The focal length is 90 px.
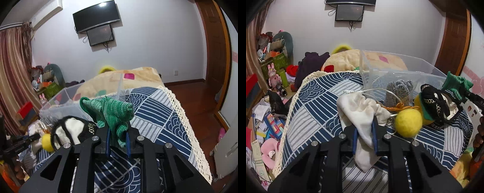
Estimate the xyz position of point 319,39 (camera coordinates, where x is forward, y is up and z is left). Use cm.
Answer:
(109.3, 87.3, 71.4)

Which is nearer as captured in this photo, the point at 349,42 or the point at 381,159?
the point at 381,159

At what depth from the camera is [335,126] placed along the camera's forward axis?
0.14m

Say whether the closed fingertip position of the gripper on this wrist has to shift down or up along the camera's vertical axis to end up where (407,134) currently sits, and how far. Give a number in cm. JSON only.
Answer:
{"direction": "down", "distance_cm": 2.3}

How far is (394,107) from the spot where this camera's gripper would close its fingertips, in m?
0.06

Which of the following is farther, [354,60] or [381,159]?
[354,60]

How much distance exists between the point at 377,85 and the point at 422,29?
201.5 centimetres

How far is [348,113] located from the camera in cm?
10.5

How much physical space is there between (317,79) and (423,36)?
206.1 cm

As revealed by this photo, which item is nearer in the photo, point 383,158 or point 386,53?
point 383,158

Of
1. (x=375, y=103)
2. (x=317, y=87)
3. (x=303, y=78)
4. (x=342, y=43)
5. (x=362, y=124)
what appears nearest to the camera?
(x=362, y=124)

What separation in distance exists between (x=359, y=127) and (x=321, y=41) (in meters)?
1.51

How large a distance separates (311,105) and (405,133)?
0.19 meters

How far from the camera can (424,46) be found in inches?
56.91

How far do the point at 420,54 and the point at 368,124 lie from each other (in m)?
2.12

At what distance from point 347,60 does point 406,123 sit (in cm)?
58.5

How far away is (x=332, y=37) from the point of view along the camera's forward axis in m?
1.12

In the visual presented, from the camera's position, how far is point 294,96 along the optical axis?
201 mm

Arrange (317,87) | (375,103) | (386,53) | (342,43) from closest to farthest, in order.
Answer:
1. (375,103)
2. (317,87)
3. (386,53)
4. (342,43)

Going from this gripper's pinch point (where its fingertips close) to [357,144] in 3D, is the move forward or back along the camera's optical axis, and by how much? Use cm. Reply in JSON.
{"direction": "back", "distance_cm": 3.3}

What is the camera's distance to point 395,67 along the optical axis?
31.4cm

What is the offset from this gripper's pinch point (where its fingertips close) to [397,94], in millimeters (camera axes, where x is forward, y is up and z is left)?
(10, 37, -52)

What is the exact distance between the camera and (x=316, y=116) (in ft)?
0.50

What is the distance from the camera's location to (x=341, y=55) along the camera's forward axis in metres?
0.63

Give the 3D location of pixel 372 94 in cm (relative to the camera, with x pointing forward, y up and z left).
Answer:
(17.4, 0.3, -1.3)

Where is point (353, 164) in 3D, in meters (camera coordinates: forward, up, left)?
(0.098, -0.093, 0.016)

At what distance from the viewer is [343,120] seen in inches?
4.53
